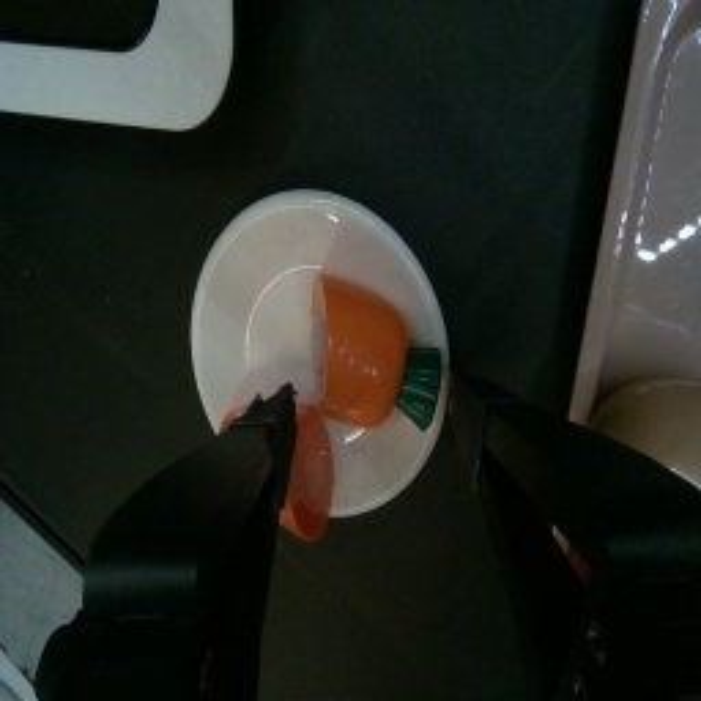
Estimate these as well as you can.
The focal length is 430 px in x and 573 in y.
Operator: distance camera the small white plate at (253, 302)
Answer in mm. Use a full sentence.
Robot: The small white plate at (253, 302) appears at a camera distance of 163 millimeters.
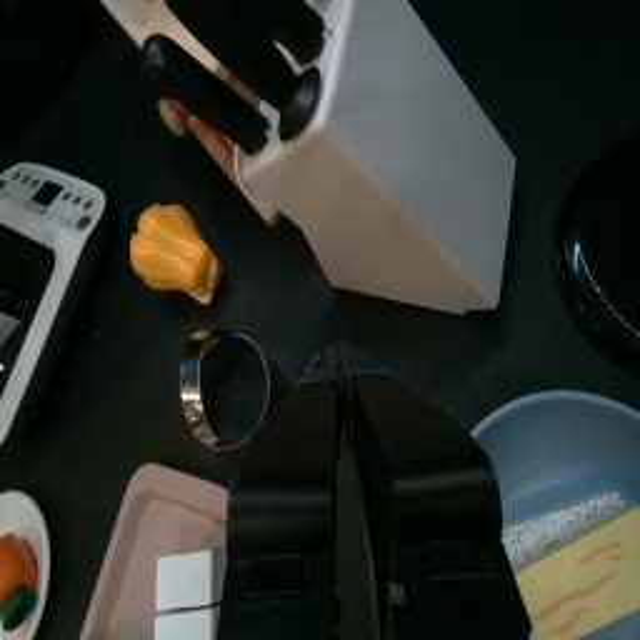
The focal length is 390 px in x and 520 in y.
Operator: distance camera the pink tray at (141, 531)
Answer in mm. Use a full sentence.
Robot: The pink tray at (141, 531) appears at a camera distance of 260 millimeters.
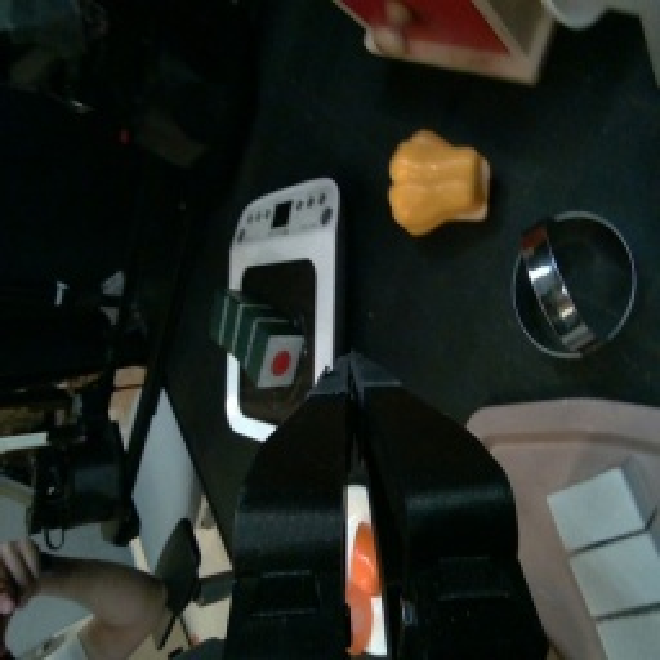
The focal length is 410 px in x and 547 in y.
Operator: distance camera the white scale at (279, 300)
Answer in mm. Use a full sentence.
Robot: The white scale at (279, 300) appears at a camera distance of 387 millimeters.
